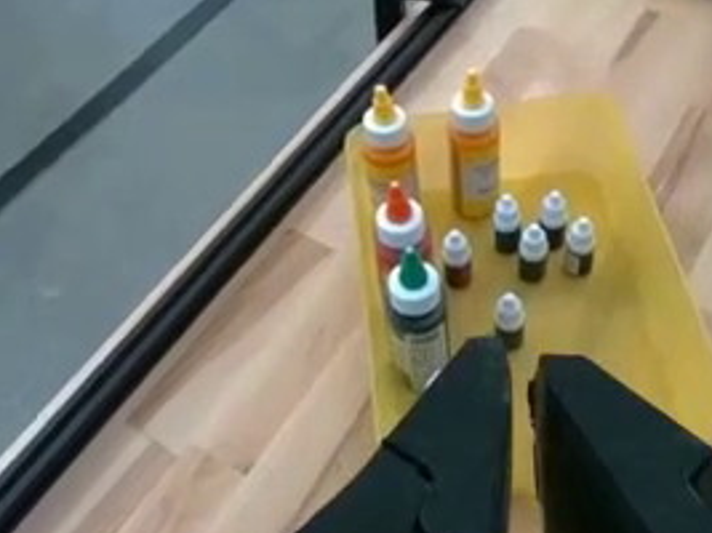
Question: Please determine how far apart the spot at pixel (433,273) and the spot at pixel (414,526) are. Give it in centimetres.
Answer: Around 40.5 cm

Question: Tell me the distance between the camera and the spot at pixel (433,273). Give it in centimetres.
Answer: Around 46.5 cm

Question: I'd like to know the distance between the spot at pixel (276,137) and the spot at pixel (121,275). Give it in centimetres.
Answer: Around 44.8 cm

Question: How far is the spot at pixel (313,459) from where the picture was taken, in centimetres?
Answer: Around 51.6 cm

